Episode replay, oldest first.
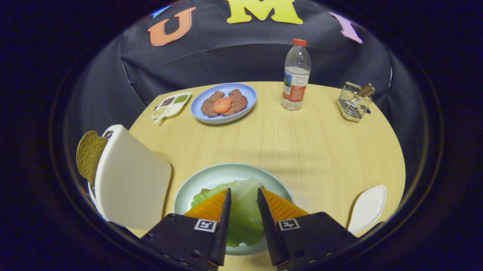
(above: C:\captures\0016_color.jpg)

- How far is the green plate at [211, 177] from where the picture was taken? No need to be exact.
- 21 cm
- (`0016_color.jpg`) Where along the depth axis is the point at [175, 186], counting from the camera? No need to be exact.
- 20 cm
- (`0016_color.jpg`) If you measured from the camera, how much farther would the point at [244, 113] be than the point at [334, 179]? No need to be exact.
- 12 cm
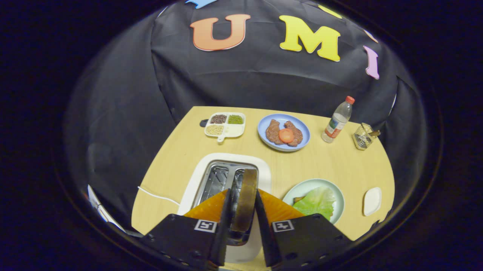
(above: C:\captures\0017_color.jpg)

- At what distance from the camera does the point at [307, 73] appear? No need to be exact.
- 51 cm
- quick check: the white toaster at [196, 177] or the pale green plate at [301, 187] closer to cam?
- The white toaster
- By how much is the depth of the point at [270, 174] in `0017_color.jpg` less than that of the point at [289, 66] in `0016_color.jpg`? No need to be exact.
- 5 cm
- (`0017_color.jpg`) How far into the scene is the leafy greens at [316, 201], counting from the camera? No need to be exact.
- 23 cm
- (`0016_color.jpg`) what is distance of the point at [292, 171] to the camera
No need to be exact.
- 21 cm
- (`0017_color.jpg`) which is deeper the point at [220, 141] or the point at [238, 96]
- The point at [238, 96]
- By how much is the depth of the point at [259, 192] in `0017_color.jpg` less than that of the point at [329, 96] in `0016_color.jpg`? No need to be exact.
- 24 cm
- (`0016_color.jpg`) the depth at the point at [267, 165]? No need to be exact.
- 23 cm
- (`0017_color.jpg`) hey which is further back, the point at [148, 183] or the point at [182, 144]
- The point at [182, 144]
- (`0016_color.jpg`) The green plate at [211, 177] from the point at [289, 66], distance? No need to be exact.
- 32 cm
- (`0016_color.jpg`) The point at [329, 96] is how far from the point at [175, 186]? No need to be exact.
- 59 cm
